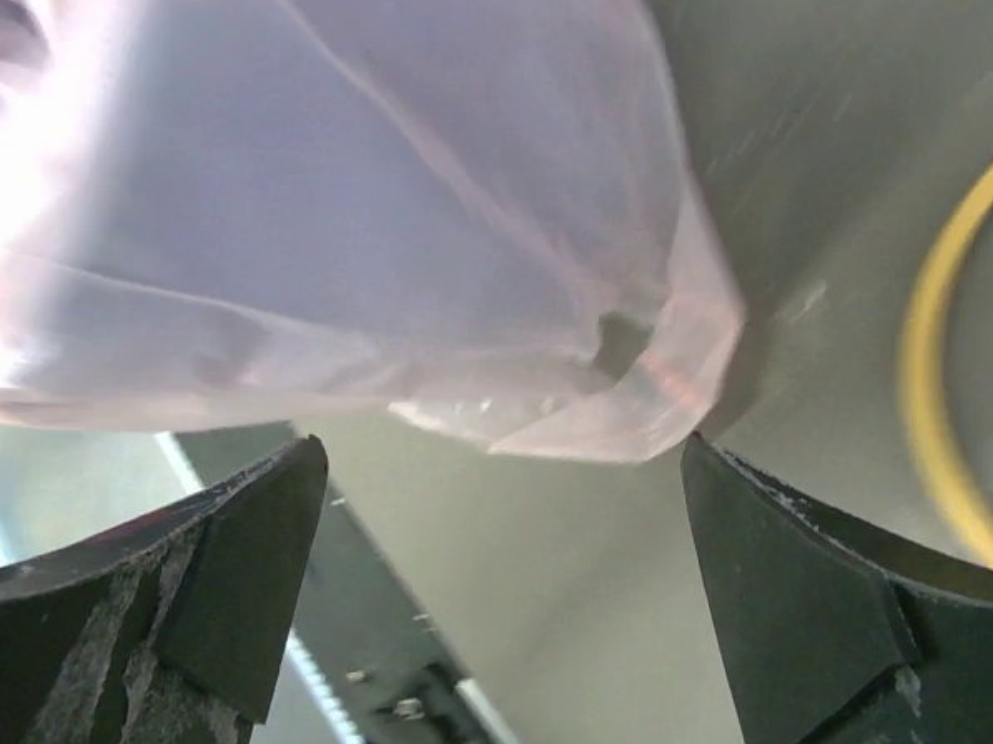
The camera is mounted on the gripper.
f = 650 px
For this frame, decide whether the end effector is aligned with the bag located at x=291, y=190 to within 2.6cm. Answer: no
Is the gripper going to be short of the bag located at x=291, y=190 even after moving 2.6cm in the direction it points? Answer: yes
